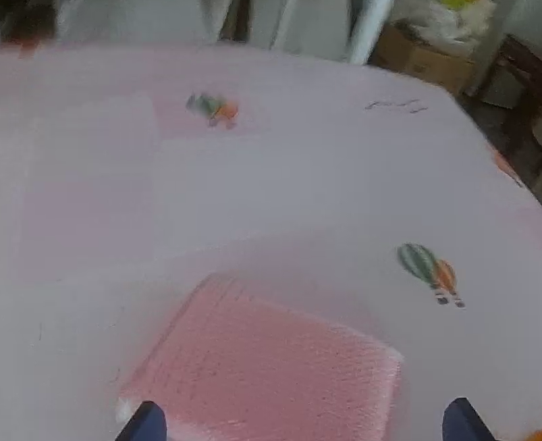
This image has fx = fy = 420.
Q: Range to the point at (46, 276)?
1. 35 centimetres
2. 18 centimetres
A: 2. 18 centimetres
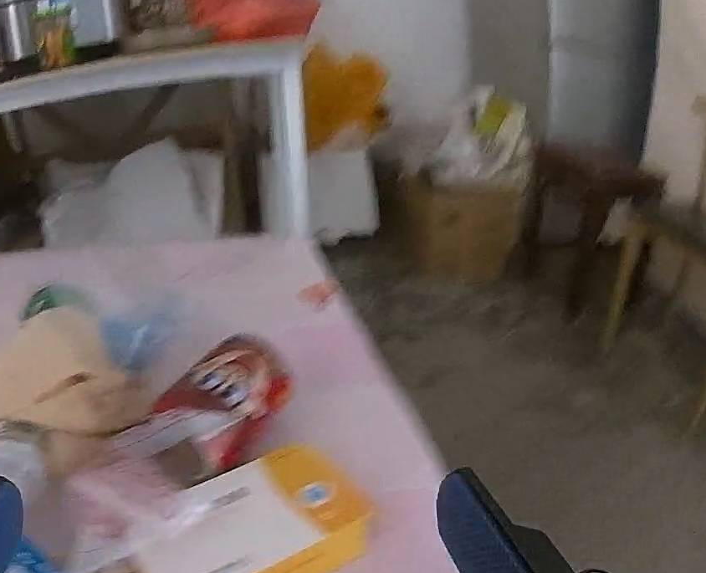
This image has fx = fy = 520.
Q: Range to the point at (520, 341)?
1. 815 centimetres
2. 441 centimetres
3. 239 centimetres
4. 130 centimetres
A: 4. 130 centimetres
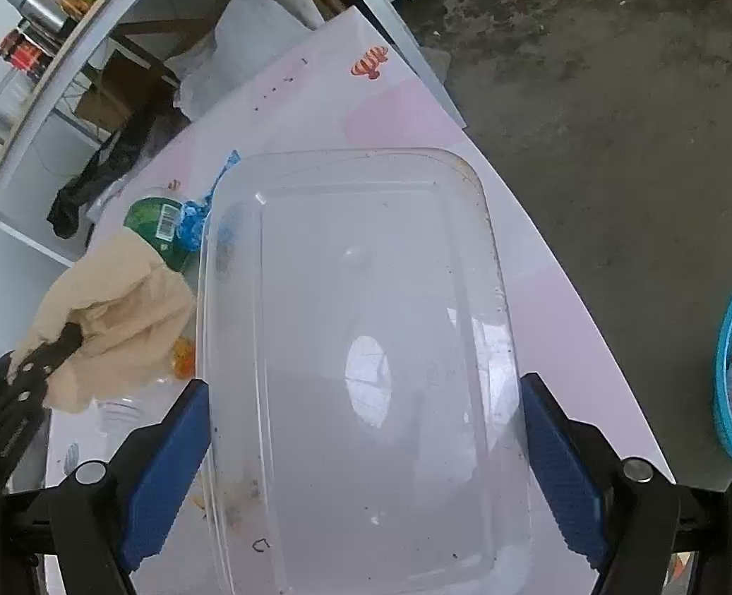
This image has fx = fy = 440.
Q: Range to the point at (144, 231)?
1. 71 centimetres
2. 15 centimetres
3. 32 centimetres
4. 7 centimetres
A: 3. 32 centimetres
